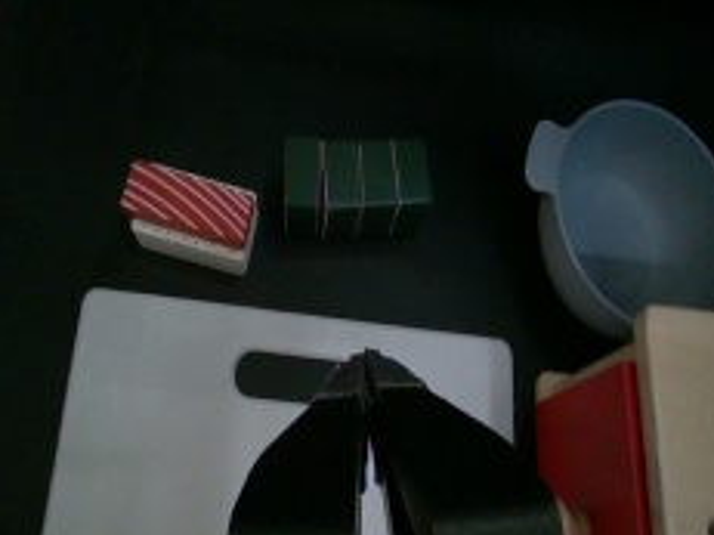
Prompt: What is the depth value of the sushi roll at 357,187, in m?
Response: About 0.310 meters.

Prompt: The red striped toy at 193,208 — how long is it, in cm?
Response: 8.6 centimeters end to end.

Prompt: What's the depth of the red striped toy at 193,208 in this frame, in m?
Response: Around 0.303 meters.

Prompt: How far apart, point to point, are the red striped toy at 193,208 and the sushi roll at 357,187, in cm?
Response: My estimate is 10.4 centimeters.

